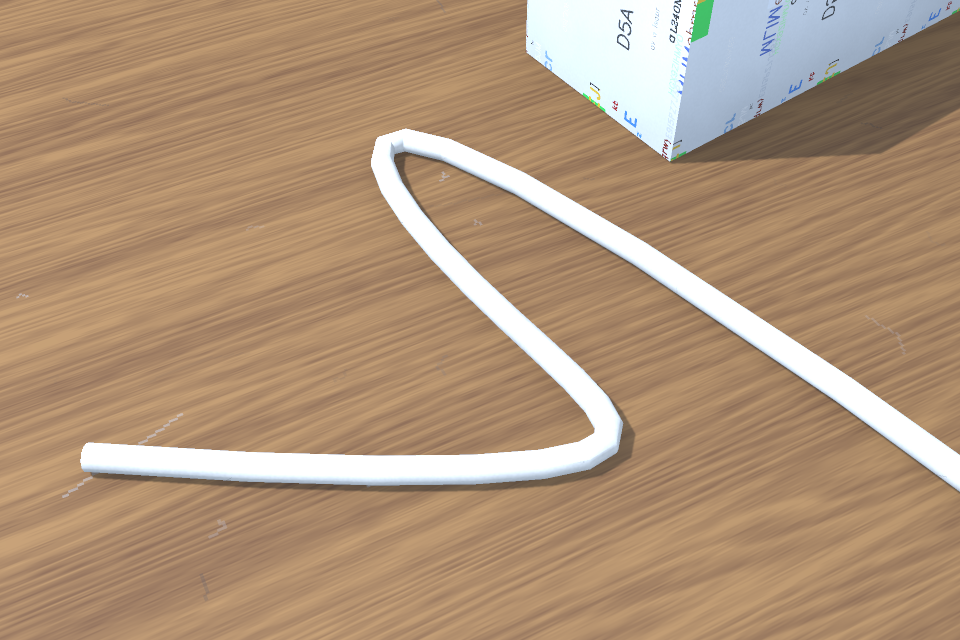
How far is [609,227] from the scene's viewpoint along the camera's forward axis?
0.903 ft

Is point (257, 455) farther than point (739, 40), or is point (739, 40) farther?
point (739, 40)

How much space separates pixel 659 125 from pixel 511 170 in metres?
0.045

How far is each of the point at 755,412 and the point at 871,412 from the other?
25 millimetres

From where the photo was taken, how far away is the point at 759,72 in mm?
301

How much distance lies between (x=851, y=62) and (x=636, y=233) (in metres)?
0.106

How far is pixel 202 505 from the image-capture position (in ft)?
0.746

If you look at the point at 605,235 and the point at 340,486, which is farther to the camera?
the point at 605,235

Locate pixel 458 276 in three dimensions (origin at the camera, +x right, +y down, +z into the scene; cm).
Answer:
(-0.5, -1.1, 26.5)

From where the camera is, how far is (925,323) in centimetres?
26.1

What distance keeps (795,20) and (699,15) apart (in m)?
0.044

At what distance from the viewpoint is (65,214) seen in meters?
0.289

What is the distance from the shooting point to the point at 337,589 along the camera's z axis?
0.702 ft

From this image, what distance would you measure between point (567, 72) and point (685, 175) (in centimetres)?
5.4

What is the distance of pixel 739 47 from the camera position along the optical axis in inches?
11.28

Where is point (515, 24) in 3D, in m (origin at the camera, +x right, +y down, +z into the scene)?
(0.012, -0.099, 0.350)

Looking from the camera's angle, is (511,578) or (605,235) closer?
(511,578)

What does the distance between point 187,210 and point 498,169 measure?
0.087 metres

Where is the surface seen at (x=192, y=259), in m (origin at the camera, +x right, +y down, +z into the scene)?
(-0.077, -0.016, 0.277)

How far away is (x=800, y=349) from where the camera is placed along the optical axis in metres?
0.247

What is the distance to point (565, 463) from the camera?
0.227 m
